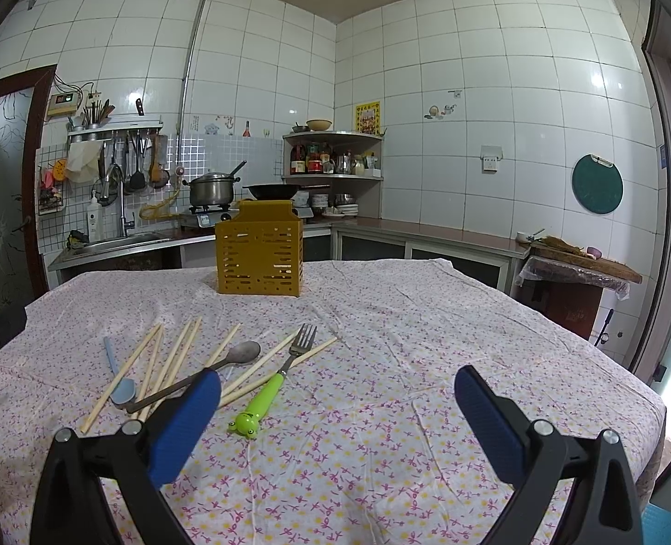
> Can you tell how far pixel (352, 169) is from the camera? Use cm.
Around 197.2 cm.
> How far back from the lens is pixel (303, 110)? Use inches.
Roughly 80.0 in.
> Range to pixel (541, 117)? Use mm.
Its depth is about 1163 mm.
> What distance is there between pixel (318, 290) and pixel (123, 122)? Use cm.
Estimated: 158.1 cm.
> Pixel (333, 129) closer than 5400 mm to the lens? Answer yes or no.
yes
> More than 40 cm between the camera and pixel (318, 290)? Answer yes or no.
yes
